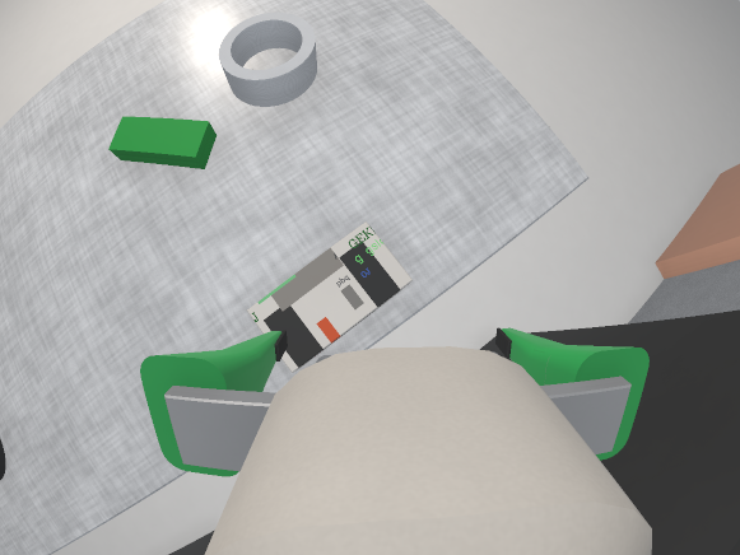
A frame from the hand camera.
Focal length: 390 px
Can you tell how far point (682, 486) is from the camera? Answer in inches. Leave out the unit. 7.1
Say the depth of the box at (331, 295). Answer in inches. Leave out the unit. 12.1
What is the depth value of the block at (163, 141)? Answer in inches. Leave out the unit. 13.1
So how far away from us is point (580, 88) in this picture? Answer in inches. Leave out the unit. 46.7
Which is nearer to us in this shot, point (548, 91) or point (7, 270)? point (7, 270)
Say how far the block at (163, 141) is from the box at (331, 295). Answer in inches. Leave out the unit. 9.2
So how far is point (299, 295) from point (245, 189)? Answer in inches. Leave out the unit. 5.2
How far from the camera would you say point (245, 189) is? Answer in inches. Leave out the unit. 14.1
